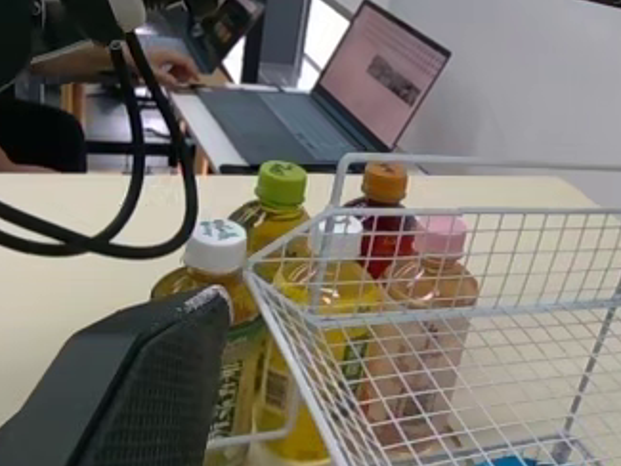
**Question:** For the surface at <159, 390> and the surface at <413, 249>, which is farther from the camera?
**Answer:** The surface at <413, 249> is more distant.

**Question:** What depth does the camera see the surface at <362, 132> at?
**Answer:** About 110.6 centimetres.

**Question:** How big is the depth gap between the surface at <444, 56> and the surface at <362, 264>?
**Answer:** The gap is 58.8 centimetres.

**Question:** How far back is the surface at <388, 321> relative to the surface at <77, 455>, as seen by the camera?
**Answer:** Something like 30.3 centimetres.

